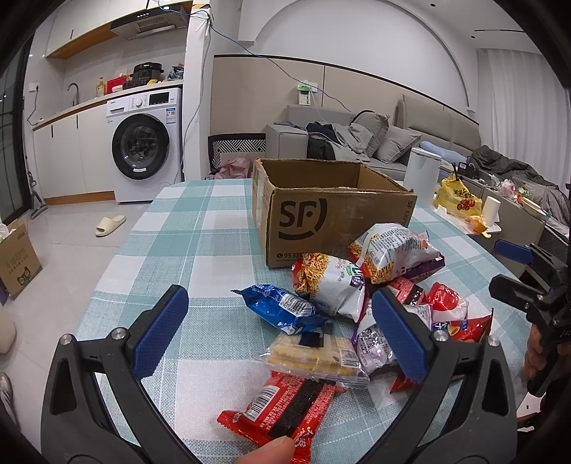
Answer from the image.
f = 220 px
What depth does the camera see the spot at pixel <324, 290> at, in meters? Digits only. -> 0.186
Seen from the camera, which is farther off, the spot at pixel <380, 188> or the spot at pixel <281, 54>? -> spot at pixel <281, 54>
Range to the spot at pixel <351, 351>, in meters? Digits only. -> 0.128
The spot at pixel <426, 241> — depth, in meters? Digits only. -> 0.196
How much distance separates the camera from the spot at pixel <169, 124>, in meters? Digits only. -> 1.250
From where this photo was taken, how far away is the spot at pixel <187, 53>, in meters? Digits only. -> 1.055
